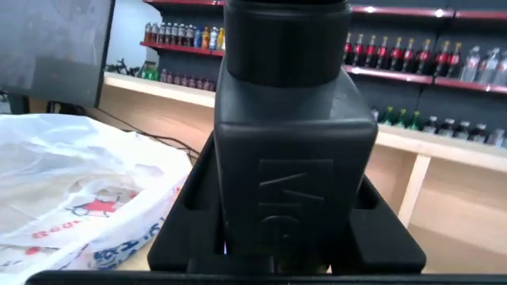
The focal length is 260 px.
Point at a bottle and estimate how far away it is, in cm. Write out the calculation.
Position in the image: (469, 71)
Endpoints: (466, 81), (477, 46)
Span in the image = sqrt((477 - 466)^2 + (81 - 46)^2) = 37 px
Real span: about 20.0 cm
Depth = focal length * real span / span in the image = 260 * 20.0 / 37 = 140.5 cm
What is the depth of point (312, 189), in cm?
6.2
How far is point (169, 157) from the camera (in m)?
0.41
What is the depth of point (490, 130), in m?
1.40
